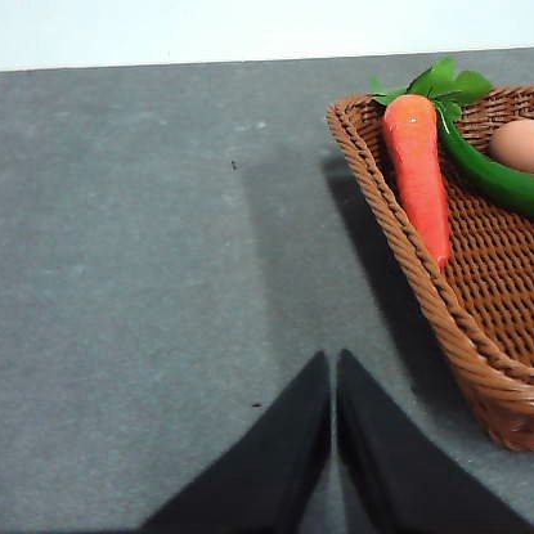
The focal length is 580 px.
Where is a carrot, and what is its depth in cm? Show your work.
Pixel: (411, 134)
Endpoints: (398, 183), (442, 178)
Span in pixels = √((442 - 398)² + (183 - 178)²) = 44 px
True span ≈ 2.8 cm
Distance = focal length × true span / span in pixels = 580 × 2.8 / 44 = 36.9 cm
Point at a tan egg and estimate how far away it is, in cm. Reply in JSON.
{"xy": [528, 144], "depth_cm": 41.3}
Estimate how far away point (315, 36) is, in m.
0.718
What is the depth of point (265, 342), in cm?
30.3
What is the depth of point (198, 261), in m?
0.362
